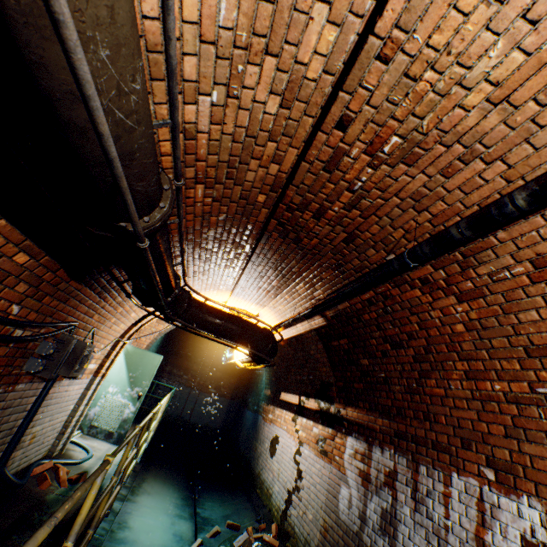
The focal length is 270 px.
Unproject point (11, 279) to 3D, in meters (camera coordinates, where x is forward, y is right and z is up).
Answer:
(2.19, -2.10, -0.05)

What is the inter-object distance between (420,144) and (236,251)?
295cm

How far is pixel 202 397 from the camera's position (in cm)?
1327

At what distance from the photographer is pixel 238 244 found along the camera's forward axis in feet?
13.2

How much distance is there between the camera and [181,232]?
8.20 ft

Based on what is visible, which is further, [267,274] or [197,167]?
[267,274]

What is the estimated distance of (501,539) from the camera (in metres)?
2.23

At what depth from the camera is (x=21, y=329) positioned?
2.65 metres

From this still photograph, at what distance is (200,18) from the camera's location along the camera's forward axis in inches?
54.8

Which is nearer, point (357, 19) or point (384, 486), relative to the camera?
point (357, 19)

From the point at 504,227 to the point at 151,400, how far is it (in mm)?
14301

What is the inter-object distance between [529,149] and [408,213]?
0.90 meters

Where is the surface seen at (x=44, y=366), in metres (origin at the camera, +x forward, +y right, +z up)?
(3.20, -2.67, -1.08)

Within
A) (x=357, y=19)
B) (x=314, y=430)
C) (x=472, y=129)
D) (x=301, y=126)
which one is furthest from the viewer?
(x=314, y=430)

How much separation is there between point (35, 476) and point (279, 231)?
494 centimetres

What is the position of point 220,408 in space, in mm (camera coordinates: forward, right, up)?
(13336, -2563, -6564)

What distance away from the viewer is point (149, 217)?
5.49ft

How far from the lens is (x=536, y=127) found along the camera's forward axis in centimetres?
158

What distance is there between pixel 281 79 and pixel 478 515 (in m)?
3.91

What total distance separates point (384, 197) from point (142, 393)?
23.1 ft

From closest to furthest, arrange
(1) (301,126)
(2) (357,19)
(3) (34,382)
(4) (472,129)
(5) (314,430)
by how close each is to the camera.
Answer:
(2) (357,19) → (4) (472,129) → (1) (301,126) → (3) (34,382) → (5) (314,430)

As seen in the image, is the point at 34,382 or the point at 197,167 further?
the point at 34,382

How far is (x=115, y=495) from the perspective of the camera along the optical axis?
3844 millimetres
